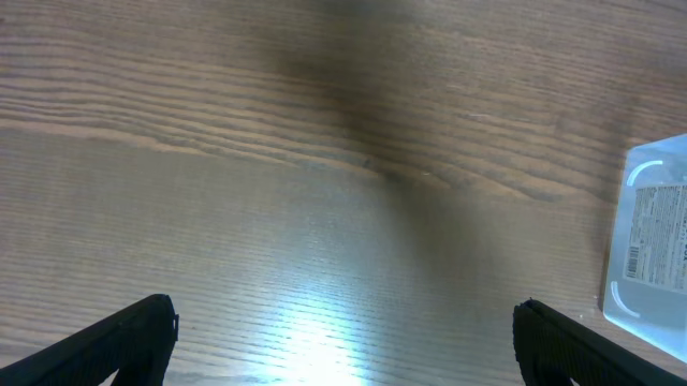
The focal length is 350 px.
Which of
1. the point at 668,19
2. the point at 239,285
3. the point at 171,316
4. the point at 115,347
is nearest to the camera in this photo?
the point at 115,347

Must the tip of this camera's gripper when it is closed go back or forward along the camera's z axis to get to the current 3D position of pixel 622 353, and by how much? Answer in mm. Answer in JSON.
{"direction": "back", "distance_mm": 30}

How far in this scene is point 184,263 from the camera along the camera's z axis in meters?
0.304

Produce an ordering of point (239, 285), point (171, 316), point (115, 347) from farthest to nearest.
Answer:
point (239, 285) → point (171, 316) → point (115, 347)

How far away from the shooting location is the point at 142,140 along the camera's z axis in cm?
30.6

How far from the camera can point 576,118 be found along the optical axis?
0.324 metres

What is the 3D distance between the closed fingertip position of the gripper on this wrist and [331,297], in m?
0.222

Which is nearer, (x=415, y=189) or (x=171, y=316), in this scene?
(x=171, y=316)

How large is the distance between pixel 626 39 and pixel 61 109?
524 millimetres

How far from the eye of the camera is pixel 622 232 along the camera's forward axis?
308mm

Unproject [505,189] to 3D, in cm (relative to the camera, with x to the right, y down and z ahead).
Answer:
(14.6, -0.4, 31.9)

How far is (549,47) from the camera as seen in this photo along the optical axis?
0.325m

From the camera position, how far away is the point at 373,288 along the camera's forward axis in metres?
0.311

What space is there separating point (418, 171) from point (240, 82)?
178 millimetres

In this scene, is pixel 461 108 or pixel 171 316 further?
pixel 461 108

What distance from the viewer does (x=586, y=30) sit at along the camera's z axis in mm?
327

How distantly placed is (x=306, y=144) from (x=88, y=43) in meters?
0.214

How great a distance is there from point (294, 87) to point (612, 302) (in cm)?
34.4

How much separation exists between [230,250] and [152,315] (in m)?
0.229

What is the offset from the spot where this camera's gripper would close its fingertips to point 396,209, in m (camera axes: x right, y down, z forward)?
(0.047, -0.019, 0.219)

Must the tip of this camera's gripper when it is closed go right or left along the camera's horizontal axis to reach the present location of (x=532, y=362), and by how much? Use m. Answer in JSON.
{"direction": "right", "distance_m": 0.048}

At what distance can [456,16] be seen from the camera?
0.323 metres

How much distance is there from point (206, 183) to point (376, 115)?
0.535 feet

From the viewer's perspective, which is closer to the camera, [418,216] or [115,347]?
[115,347]

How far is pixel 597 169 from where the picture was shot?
323mm

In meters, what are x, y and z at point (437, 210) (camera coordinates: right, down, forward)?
(0.083, 0.015, 0.316)

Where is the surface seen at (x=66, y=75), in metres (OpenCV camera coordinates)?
(-0.248, -0.105, 0.306)
